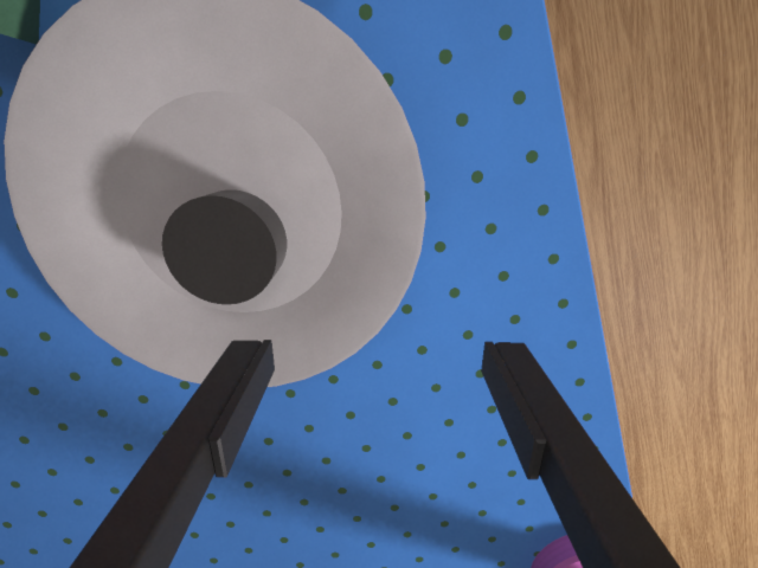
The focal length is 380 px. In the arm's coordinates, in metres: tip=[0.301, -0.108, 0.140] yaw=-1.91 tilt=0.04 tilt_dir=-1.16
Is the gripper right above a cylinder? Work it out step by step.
Cylinder: pixel (224, 246)
Spot straight below the gripper: (373, 249)
Offset right in the picture ~ -0.079 m
Offset up in the picture ~ 0.007 m
Picture right, in the arm's axes = (cos(yaw), sin(yaw)) = (cos(-1.91), sin(-1.91)) = (-0.333, -0.943)
Picture up, in the arm's axes = (-sin(yaw), cos(yaw)) = (0.943, -0.333)
Move = offset right * picture right + offset up * picture up = -0.079 * (-0.333, -0.943) + 0.007 * (0.943, -0.333) = (0.033, 0.072) m
New position = tip + move = (0.301, -0.108) + (0.033, 0.072) = (0.334, -0.036) m
Distance to move = sqrt(0.033**2 + 0.072**2) = 0.079 m
Lined up (within 0.02 m)? 0.079 >= 0.02, so no
